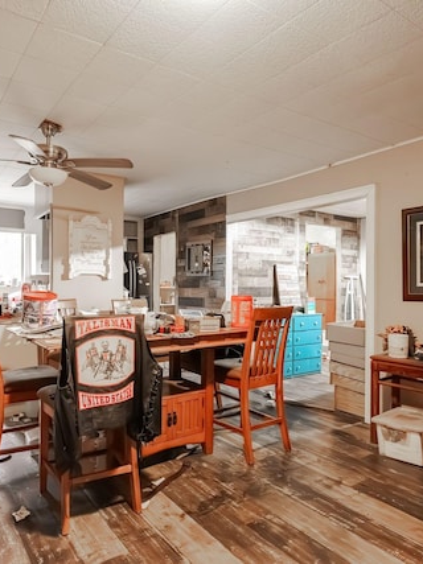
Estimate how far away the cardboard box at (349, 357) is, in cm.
385.0
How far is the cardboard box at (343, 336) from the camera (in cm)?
389.6
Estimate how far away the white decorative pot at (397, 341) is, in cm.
320.9
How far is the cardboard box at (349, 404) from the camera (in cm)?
382.8
